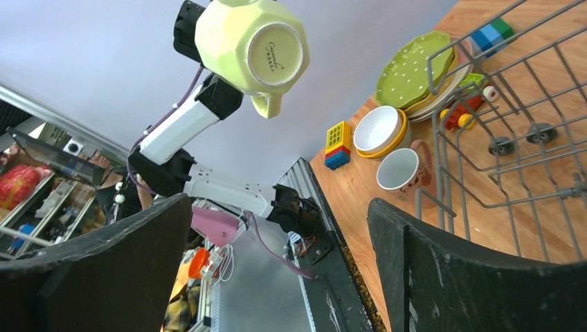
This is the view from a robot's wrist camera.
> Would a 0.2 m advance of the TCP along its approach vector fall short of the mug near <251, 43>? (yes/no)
No
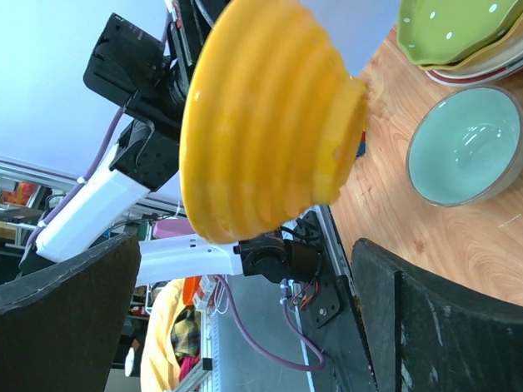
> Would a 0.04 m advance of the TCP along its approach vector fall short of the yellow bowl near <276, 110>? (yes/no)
No
